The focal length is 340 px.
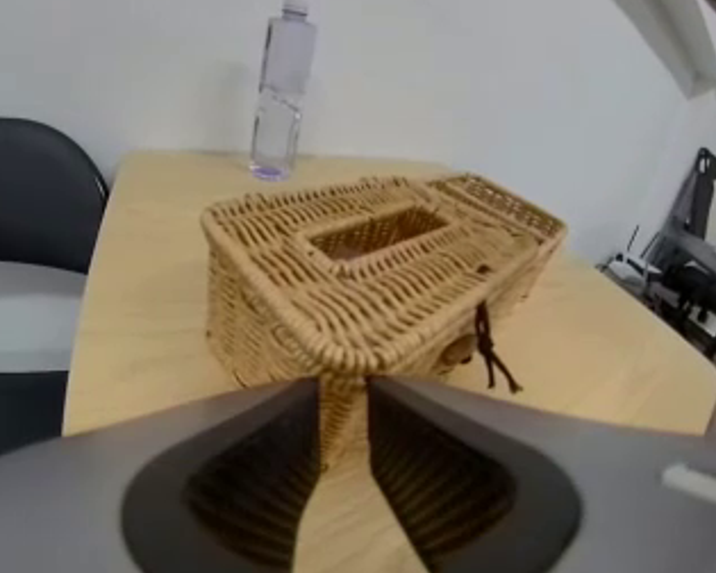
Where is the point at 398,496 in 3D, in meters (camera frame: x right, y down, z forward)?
(0.013, 0.063, 0.098)

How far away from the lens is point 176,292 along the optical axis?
24.8 centimetres

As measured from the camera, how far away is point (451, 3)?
18.13 inches

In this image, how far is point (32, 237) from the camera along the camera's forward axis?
326 mm

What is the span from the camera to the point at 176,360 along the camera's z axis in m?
0.208

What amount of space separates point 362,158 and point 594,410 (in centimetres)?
49.8

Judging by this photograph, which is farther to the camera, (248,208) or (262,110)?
(262,110)

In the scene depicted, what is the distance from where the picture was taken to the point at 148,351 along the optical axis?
0.205 m

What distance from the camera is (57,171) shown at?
322mm

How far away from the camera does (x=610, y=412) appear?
286 millimetres

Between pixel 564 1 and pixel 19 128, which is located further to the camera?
pixel 564 1

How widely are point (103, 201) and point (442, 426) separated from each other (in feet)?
1.495

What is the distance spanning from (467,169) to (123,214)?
68.3 cm

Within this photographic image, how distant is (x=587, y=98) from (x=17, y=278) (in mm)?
1400

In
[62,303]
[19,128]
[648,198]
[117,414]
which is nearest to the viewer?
[117,414]

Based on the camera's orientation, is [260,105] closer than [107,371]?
No

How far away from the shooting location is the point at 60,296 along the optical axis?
488mm

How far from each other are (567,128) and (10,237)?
1220mm

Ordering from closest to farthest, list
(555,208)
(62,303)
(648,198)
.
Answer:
1. (62,303)
2. (555,208)
3. (648,198)

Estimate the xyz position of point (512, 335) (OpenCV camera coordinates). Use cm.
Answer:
(15.4, 5.2, 33.6)

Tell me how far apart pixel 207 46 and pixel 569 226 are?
130.5cm

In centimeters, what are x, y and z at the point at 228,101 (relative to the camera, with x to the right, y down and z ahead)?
(-18.5, -26.0, 41.8)

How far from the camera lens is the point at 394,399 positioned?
0.325 ft
